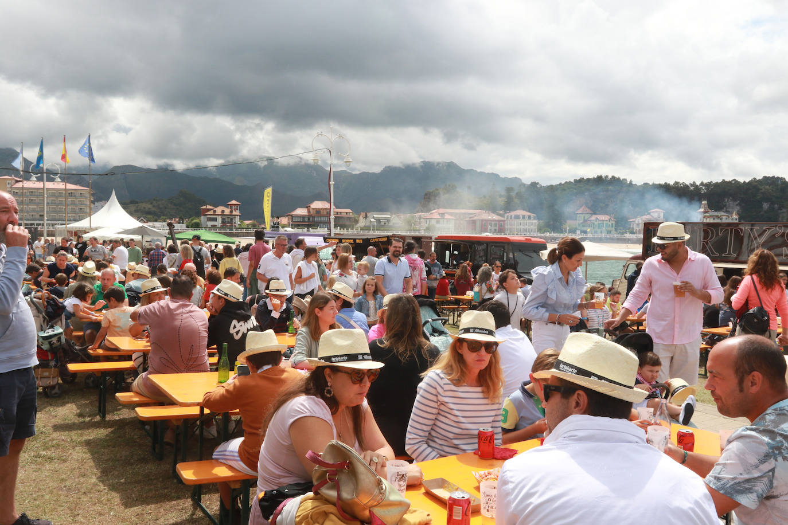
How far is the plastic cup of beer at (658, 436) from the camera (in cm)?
268.9
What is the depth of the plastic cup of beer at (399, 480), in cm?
230.7
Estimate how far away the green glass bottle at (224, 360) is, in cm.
469.9
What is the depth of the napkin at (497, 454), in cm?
287.5
